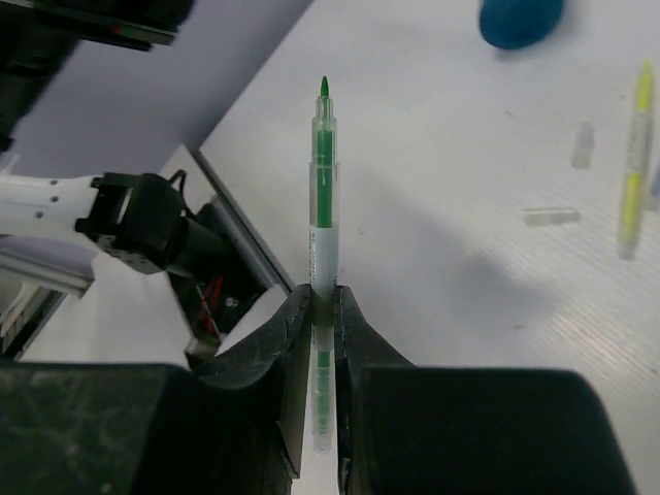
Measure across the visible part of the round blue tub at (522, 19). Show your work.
Real size ≈ 6.1 cm
Opposite edges: (479, 25), (557, 25)
Size in the image = 557 - 479 = 78 px
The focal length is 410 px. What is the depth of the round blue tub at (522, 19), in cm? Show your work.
Depth = focal length × real size / size in the image = 410 × 6.1 / 78 = 32.1 cm
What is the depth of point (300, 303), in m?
0.122
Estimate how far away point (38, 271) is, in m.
0.642
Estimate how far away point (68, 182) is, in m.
0.384
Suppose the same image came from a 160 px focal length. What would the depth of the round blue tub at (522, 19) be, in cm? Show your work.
Depth = focal length × real size / size in the image = 160 × 6.1 / 78 = 12.5 cm
